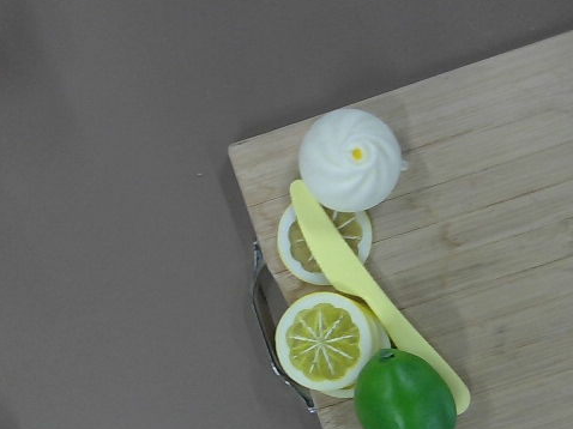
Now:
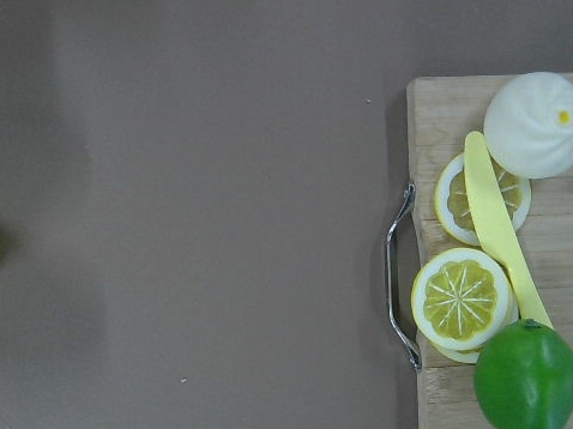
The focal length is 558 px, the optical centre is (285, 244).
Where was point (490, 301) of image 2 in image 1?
[353, 336]
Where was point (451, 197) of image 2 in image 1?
[293, 246]
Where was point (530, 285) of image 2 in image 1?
[392, 309]
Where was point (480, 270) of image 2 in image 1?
[335, 309]
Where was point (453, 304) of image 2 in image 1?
[318, 349]
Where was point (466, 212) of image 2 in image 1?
[311, 257]
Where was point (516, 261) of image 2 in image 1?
[370, 291]
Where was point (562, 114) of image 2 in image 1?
[355, 151]
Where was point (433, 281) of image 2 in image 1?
[292, 331]
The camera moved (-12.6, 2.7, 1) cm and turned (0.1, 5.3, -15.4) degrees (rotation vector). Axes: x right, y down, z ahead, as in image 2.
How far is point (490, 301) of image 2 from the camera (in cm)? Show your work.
In image 1: (353, 336)
Lens distortion: small
With the camera's turn undone = (353, 336) rotated by (-0.1, -5.3, 15.4) degrees = (275, 344)
Parallax in x = 275 - 490 = -215 px
Pixels from centre = 275 - 285 = -10 px
Depth = (focal length · move right - pixels from centre · move ahead) / parallax = (558 · (-12.6) - (-10) · 1) / (-215) = (-7030.8 - (-10)) / (-215) = -7020.8 / (-215) = 32.7 cm
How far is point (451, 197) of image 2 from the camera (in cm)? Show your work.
In image 1: (293, 246)
Lens distortion: small
With the camera's turn undone = (293, 246) rotated by (-0.1, -5.3, 15.4) degrees = (241, 242)
Parallax in x = 241 - 451 = -210 px
Pixels from centre = 241 - 285 = -44 px
Depth = (focal length · move right - pixels from centre · move ahead) / parallax = (558 · (-12.6) - (-44) · 1) / (-210) = (-7030.8 - (-44)) / (-210) = -6986.8 / (-210) = 33.3 cm
